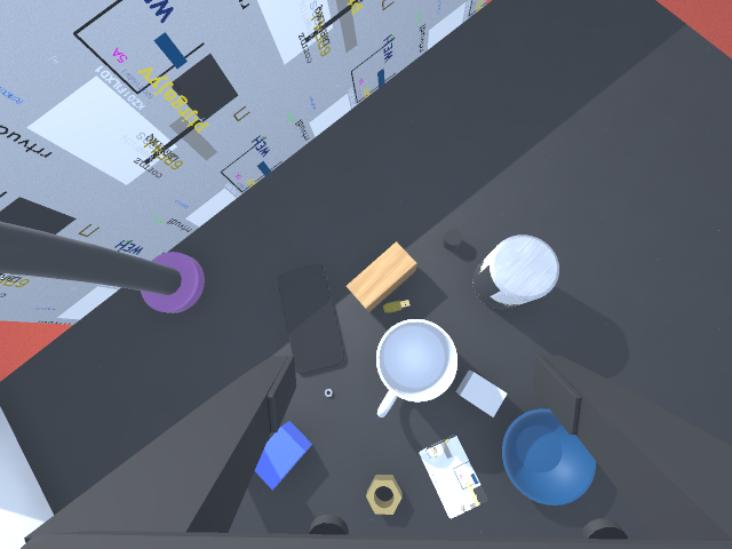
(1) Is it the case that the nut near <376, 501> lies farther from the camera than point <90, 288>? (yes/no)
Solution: no
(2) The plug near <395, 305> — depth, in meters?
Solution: 0.505 meters or so.
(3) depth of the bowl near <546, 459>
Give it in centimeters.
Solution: Looks like 45.7 centimeters.
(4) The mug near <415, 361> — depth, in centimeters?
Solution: It's roughly 49.4 centimeters from the lens.
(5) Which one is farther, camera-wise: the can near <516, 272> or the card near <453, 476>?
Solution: The card is deeper.
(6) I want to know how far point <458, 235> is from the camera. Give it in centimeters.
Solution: The depth is 49.8 centimeters.
